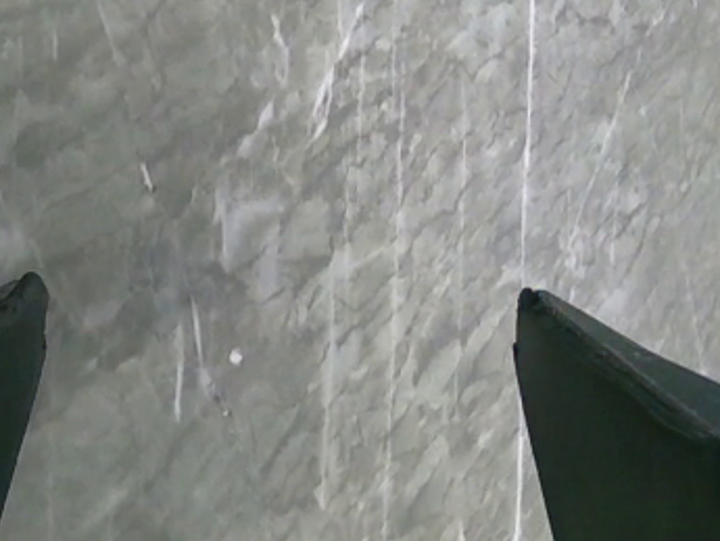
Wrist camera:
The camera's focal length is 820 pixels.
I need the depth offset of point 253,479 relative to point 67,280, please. 4.7 centimetres
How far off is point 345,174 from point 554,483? 13.4 centimetres
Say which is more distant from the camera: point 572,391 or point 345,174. point 345,174
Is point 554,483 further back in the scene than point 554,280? nope
